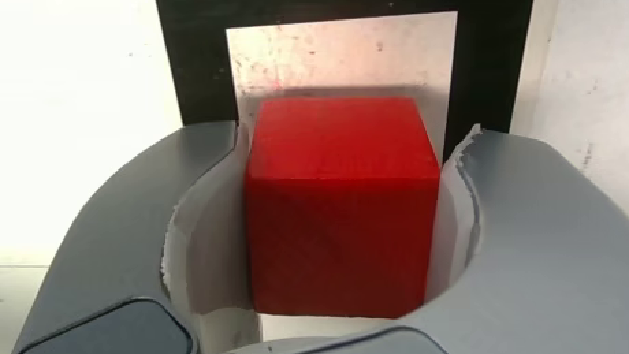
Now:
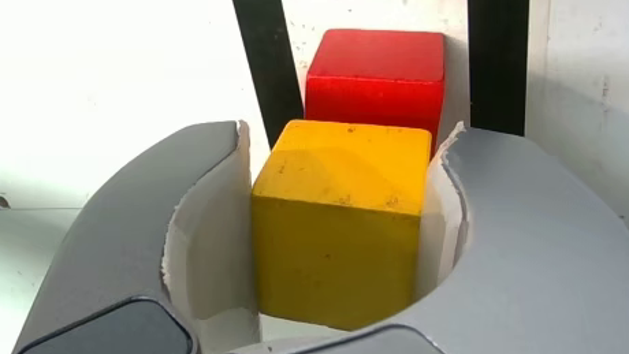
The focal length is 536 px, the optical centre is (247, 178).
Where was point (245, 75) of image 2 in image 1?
[174, 121]
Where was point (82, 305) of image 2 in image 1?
on the gripper
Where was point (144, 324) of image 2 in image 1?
on the gripper
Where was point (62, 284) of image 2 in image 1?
on the gripper
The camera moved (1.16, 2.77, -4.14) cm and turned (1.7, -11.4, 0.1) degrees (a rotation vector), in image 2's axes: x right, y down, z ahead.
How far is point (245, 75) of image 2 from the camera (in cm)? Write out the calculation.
In image 1: (174, 121)
Lens distortion: small
Corrected for the turn = (174, 121) rotated by (-1.7, 11.4, -0.1) degrees = (281, 137)
Shift in y = 137 - 75 = 62 px
Pixels from centre = 137 - 178 = -41 px
Depth = (focal length * move down - pixels from centre * move ahead) / shift = (536 * 2.77 - (-41) * (-4.14)) / 62 = (1484.72 - 169.74) / 62 = 1314.98 / 62 = 21.2 cm
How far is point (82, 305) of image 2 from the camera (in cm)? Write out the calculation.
In image 1: it moves with the camera, so can't triangulate
Depth by eye ≈ 7.4 cm
